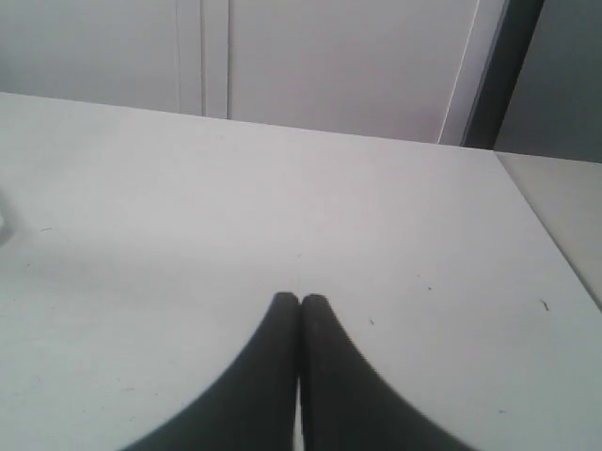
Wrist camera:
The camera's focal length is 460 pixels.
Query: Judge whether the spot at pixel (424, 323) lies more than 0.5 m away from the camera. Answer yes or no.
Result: no
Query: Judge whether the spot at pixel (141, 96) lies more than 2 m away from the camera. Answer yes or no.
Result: no
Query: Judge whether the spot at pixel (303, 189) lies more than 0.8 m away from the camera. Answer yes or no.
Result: no
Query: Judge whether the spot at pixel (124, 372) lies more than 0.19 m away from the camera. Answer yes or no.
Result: yes
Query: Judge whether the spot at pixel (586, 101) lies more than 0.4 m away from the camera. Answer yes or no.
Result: yes
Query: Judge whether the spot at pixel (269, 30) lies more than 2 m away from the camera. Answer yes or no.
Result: no
